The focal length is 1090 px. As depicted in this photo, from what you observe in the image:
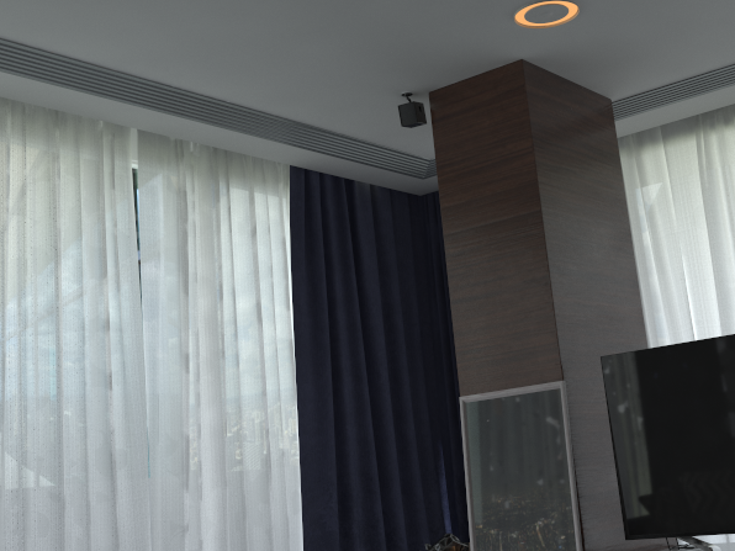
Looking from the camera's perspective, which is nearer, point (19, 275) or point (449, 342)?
point (19, 275)

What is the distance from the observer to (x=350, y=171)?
5.93 m

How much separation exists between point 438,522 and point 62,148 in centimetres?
292

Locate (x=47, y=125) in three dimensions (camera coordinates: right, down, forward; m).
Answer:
(-1.34, -0.63, 4.65)

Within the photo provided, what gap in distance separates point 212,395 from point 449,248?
1.33 meters

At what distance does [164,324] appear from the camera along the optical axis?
16.4 feet

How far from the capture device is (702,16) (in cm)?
418

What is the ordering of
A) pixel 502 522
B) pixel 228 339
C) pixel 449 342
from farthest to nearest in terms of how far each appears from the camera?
pixel 449 342 > pixel 228 339 > pixel 502 522

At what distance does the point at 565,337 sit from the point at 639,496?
665 mm

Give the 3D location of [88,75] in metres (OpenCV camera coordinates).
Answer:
(-1.09, -0.78, 4.30)

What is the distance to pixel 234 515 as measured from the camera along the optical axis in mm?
5093

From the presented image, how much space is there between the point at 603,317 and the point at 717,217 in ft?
3.97

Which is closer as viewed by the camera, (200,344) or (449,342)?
(200,344)

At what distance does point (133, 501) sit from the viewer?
4671 mm

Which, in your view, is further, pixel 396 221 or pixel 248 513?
pixel 396 221

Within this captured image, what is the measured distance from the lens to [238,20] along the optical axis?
391 cm

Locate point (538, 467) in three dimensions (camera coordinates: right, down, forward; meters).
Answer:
(0.66, 0.74, 4.25)

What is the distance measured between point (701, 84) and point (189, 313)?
8.55 ft

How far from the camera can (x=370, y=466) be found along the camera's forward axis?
5.76m

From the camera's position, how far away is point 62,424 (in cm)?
443

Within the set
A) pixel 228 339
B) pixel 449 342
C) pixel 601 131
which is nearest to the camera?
pixel 601 131

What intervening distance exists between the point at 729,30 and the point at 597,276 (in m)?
1.17

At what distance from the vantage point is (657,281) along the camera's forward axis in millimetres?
5645
